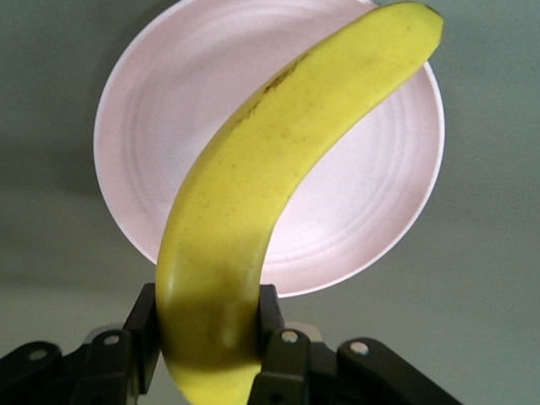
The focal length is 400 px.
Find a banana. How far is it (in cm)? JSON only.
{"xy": [239, 185], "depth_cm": 12.5}
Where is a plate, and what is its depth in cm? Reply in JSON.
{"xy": [218, 43], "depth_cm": 21.2}
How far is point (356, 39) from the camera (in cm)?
13.7
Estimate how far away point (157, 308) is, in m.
0.136
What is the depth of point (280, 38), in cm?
21.1
